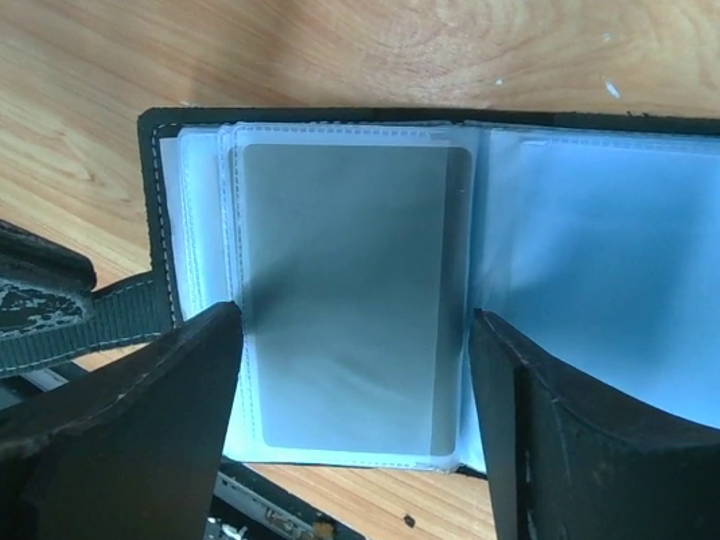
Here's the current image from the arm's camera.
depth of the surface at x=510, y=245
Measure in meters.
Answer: Approximately 0.135 meters.
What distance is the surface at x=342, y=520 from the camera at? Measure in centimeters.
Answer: Estimated at 20.1 centimeters.
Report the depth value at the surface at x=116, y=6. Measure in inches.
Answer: Roughly 6.5 inches.
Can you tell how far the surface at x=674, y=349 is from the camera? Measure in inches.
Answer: Roughly 5.1 inches.
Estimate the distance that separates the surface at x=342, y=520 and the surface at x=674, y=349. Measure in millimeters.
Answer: Around 126 millimeters, point to point.
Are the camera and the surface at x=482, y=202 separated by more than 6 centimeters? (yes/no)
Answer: yes
